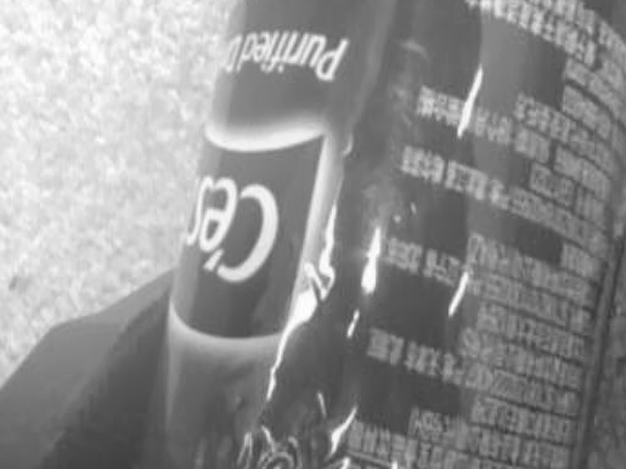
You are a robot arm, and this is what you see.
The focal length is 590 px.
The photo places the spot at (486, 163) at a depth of 75 millimeters.
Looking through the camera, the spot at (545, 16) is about 77 millimeters away.
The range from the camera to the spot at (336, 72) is 81 millimeters.
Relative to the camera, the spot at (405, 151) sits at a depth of 76 millimeters.
